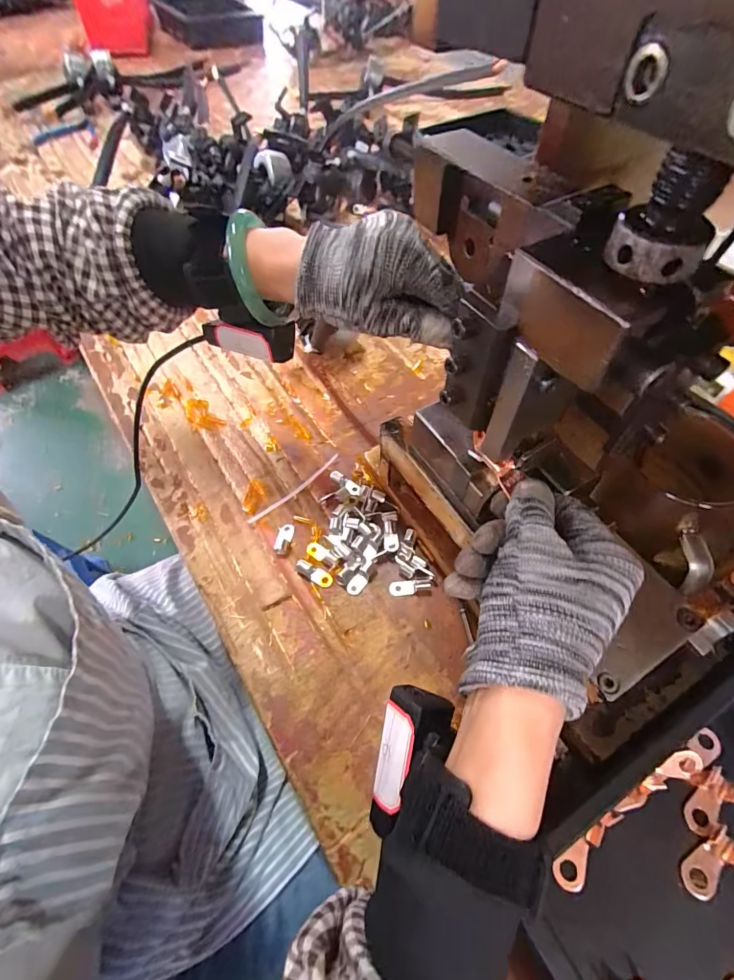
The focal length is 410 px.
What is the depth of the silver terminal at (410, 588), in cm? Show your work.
Opposite edges: (388, 589), (431, 587)
Real span: about 3.6 cm
Span in the image = sqrt((431 - 388)^2 + (589 - 587)^2) = 43 px
Depth = focal length * real span / span in the image = 410 * 3.6 / 43 = 34.3 cm
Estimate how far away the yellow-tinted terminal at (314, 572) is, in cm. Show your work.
Opposite edges: (296, 563), (332, 584)
Real span: about 3.5 cm
Span in the image = sqrt((332 - 296)^2 + (584 - 563)^2) = 42 px
Depth = focal length * real span / span in the image = 410 * 3.5 / 42 = 34.2 cm
